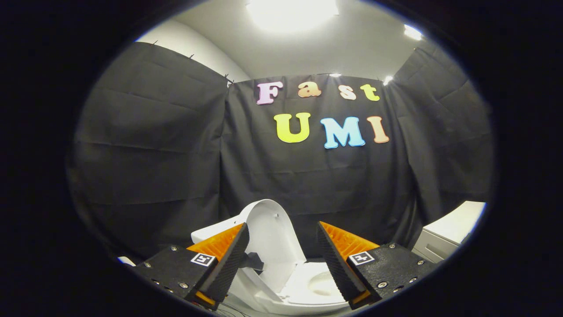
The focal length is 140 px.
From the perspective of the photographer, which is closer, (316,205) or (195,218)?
(195,218)

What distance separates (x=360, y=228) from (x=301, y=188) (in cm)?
60.5

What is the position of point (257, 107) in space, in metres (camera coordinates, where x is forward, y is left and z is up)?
(1.066, 0.239, 0.529)

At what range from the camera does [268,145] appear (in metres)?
1.033

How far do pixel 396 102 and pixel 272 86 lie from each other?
116.4 centimetres

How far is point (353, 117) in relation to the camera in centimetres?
101.1

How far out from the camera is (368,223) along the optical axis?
0.903 m

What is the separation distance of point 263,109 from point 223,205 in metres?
0.913

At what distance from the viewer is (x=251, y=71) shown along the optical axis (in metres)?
1.525

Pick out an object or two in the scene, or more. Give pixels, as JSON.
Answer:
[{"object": "white toilet", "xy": [308, 293]}, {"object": "bright ceiling lamp", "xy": [292, 11]}]

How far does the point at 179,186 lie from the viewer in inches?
26.59

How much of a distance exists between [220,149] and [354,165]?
1.007 metres

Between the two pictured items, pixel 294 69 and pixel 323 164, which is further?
pixel 294 69

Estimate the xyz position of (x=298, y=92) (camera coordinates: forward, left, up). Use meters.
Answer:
(1.079, -0.099, 0.695)

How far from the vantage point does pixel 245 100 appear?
106.0cm

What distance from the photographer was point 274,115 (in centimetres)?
106.5

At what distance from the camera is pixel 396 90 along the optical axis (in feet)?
2.908

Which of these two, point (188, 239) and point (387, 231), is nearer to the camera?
point (188, 239)
